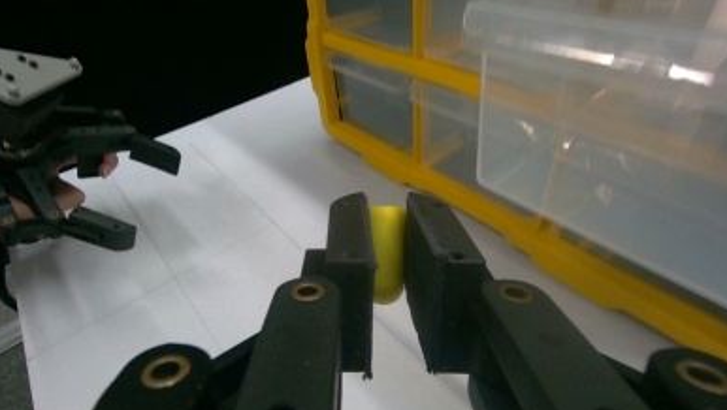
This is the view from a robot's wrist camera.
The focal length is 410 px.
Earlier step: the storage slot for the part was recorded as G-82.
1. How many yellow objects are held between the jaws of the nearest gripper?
One
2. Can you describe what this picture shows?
A black gripper holds a small yellow object above a white surface, next to a yellow-framed cabinet with clear drawers and another gripper on the left.
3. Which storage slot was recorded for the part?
G-82
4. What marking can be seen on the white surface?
Thin, faint straight lines
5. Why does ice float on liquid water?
Ice is less dense than liquid water because water expands as it freezes.
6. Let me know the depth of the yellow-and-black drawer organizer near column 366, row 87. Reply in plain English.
Close to 38.3 cm.
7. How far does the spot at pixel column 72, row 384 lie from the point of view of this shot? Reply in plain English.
Roughly 25.4 cm from the viewpoint.
